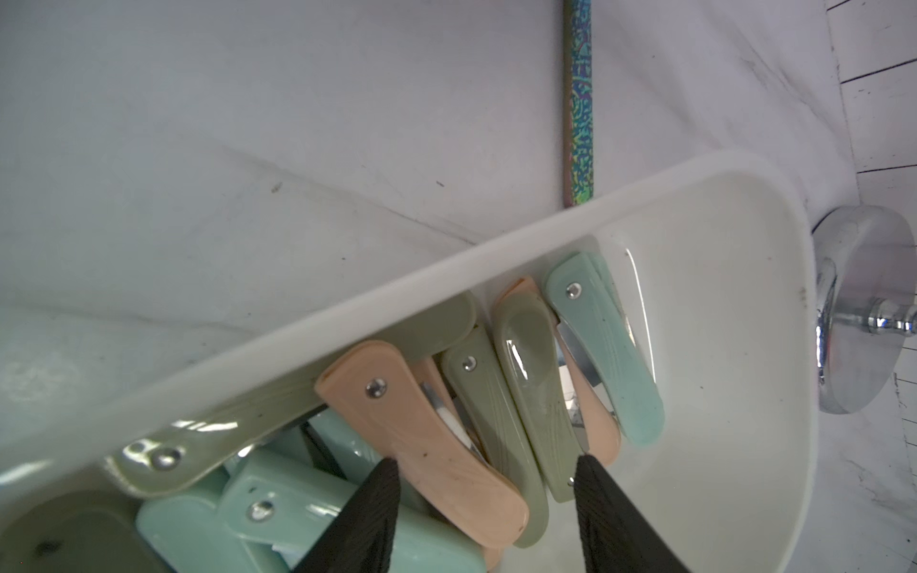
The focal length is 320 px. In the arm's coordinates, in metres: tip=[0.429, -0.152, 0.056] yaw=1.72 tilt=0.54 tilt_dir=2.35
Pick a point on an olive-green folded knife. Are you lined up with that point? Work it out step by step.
Olive-green folded knife: at (527, 377)
Going straight down, the gripper lands at: (460, 447)
Error right in the picture ≈ 0.032 m
Error up in the picture ≈ 0.013 m
Picture right, in the arm's axes = (cos(yaw), sin(yaw)) = (cos(1.72), sin(1.72)) = (-0.149, 0.989)
Picture up, in the arm's axes = (-sin(yaw), cos(yaw)) = (-0.989, -0.149)
Move = error right * picture right + error up * picture up = 0.032 * (-0.149, 0.989) + 0.013 * (-0.989, -0.149) = (-0.018, 0.030) m
Target = tip + move = (0.429, -0.152) + (-0.018, 0.030) = (0.411, -0.122) m
Length of the move = sqrt((-0.018)^2 + 0.030^2) = 0.035 m
Lined up (within 0.02 m)? 0.035 >= 0.02, so no
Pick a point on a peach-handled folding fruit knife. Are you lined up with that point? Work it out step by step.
Peach-handled folding fruit knife: at (422, 432)
Going straight down, the gripper lands at: (460, 447)
Error right in the picture ≈ -0.012 m
Error up in the picture ≈ 0.008 m
Picture right, in the arm's axes = (cos(yaw), sin(yaw)) = (cos(1.72), sin(1.72)) = (-0.149, 0.989)
Picture up, in the arm's axes = (-sin(yaw), cos(yaw)) = (-0.989, -0.149)
Move = error right * picture right + error up * picture up = -0.012 * (-0.149, 0.989) + 0.008 * (-0.989, -0.149) = (-0.006, -0.013) m
Target = tip + move = (0.429, -0.152) + (-0.006, -0.013) = (0.423, -0.165) m
Length of the move = sqrt((-0.006)^2 + (-0.013)^2) = 0.014 m
Lined up (within 0.02 m)? 0.014 < 0.02, so yes
